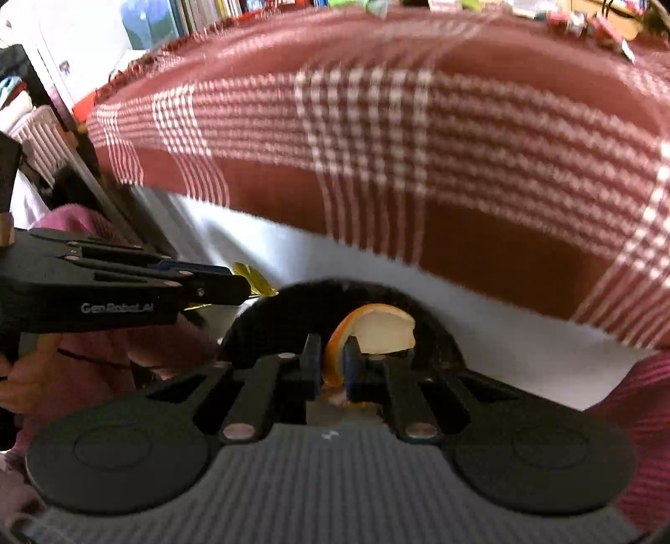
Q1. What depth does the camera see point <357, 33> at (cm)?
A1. 21.5 cm.

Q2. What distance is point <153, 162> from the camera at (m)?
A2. 0.350 m.

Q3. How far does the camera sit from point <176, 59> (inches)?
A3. 15.8 in.

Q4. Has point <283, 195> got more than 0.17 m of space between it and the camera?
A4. Yes.

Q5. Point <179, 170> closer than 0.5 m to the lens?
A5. Yes.

